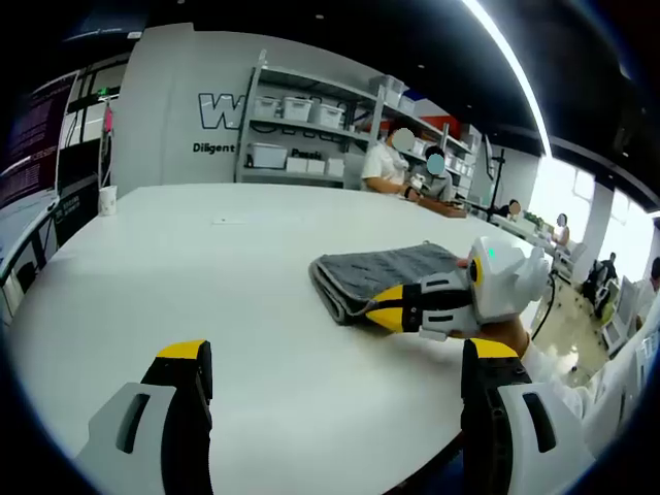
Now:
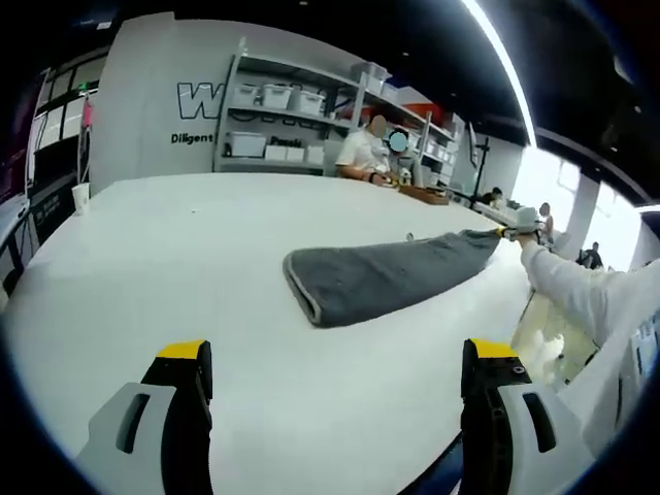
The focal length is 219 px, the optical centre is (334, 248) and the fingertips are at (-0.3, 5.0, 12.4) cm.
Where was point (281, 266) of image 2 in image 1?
[306, 271]
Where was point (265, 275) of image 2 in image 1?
[288, 281]
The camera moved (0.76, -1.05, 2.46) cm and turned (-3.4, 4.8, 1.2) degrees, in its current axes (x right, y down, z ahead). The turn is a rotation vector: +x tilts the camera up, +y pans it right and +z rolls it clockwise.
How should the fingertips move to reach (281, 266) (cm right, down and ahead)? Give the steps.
Match in image 1: (306, 271)
Lens distortion: small
Corrected for the turn = (306, 271) rotated by (3.4, -4.8, -1.2) degrees = (288, 259)
Shift in x = 288 - 281 = 7 px, too small to triangulate
Depth ≈ 33.5 cm
Right of the camera ≈ -8.4 cm
Down from the camera ≈ 2.9 cm
Offset = (right, down, depth) - fingertips = (-8.4, 2.9, 33.5) - (-0.3, 5.0, 12.4) = (-8.1, -2.1, 21.1) cm
Would closing now pinch that exact spot? no
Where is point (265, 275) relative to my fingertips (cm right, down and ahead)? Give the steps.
Match in image 1: (288, 281)
Lens distortion: small
Corrected for the turn = (288, 281) rotated by (3.4, -4.8, -1.2) degrees = (269, 270)
Shift in y = 270 - 275 = -5 px, too small to triangulate
Depth ≈ 30.6 cm
Right of the camera ≈ -10.0 cm
Down from the camera ≈ 4.0 cm
Offset = (right, down, depth) - fingertips = (-10.0, 4.0, 30.6) - (-0.3, 5.0, 12.4) = (-9.7, -1.0, 18.2) cm
Would closing now pinch that exact spot? no
